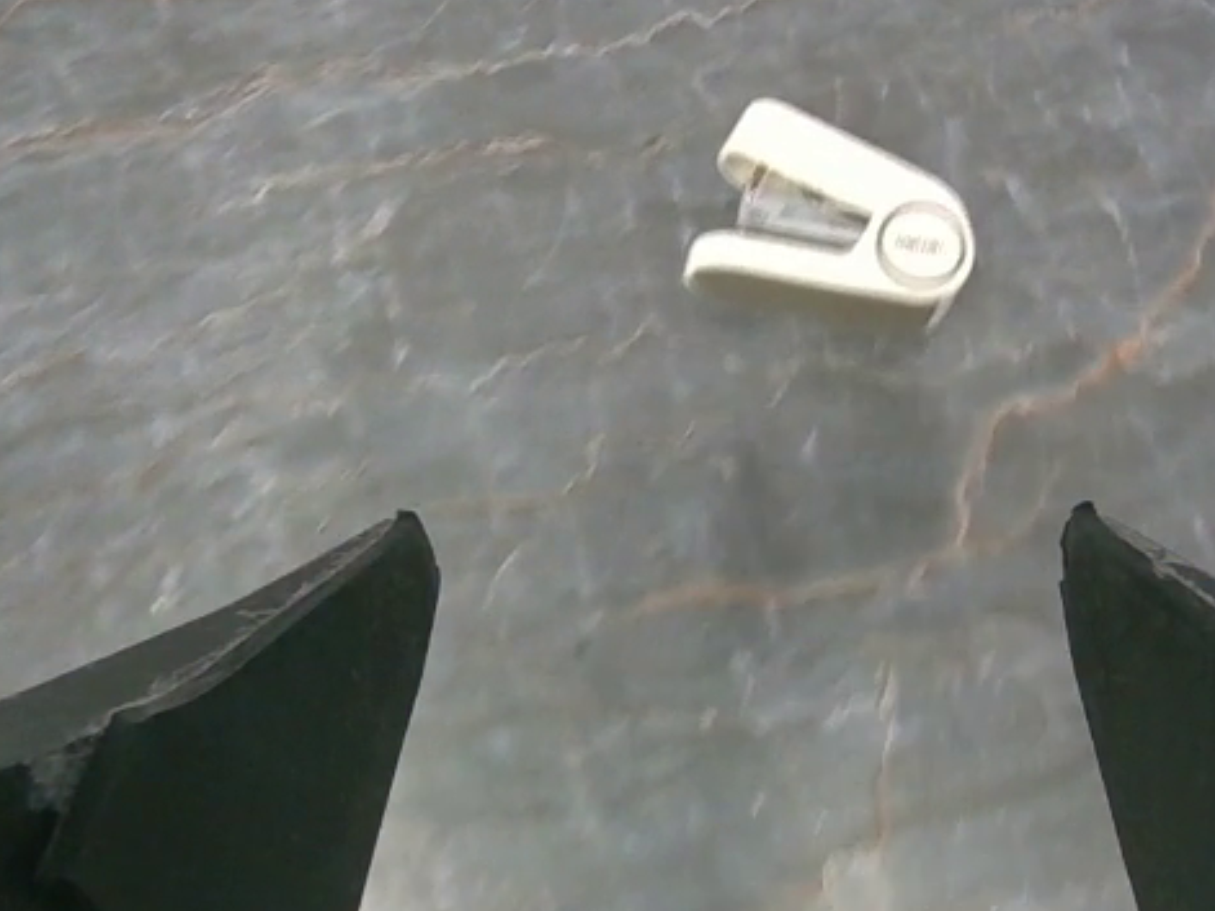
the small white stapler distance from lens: 267 mm.
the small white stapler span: 60 mm.
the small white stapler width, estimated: 41 mm.
